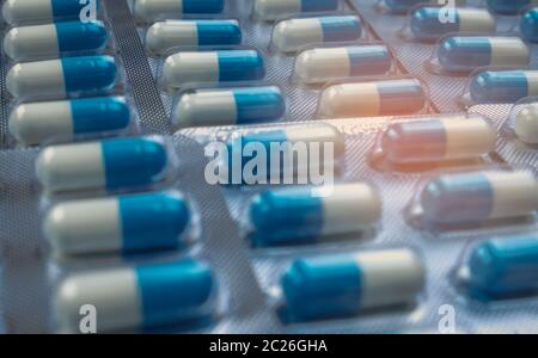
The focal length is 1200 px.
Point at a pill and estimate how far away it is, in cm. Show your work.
Position in the image: (138, 295)
Endpoints: (53, 303), (215, 288)
Apparent span = sqrt((215 - 53)^2 + (303 - 288)^2) = 163 px
Physical span: about 1.8 cm
Distance = focal length * physical span / apparent span = 1200 * 1.8 / 163 = 13.3 cm
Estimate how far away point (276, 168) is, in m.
0.149
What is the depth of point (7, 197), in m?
0.145
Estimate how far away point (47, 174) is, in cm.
14.2
